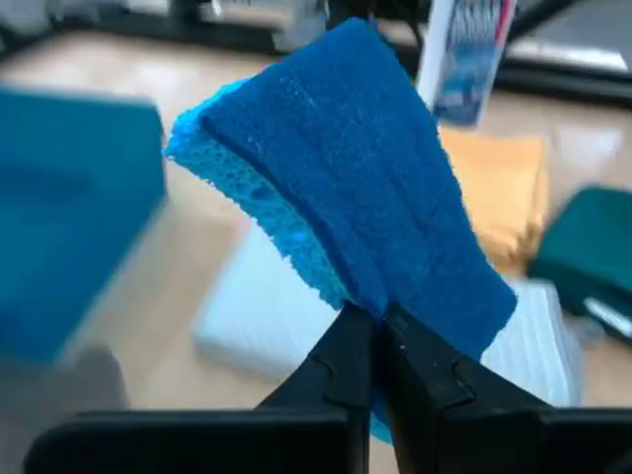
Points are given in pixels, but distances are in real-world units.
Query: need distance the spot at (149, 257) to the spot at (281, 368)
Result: 5.2 inches.
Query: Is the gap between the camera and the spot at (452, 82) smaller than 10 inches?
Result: No.
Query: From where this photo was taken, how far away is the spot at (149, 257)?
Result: 11.7 inches.
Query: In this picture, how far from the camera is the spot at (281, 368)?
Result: 9.0 inches.
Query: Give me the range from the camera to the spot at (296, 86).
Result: 4.1 inches.
